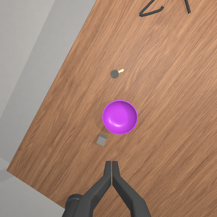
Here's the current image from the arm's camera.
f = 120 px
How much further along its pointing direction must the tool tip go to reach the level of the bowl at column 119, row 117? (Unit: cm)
The bowl at column 119, row 117 is 25.0 centimetres ahead.
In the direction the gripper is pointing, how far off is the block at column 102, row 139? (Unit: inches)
8.4 inches from the fingertips.
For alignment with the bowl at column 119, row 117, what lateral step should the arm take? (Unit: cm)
2.8 centimetres to the right, roughly.
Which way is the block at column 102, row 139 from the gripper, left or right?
From what I can see, left.
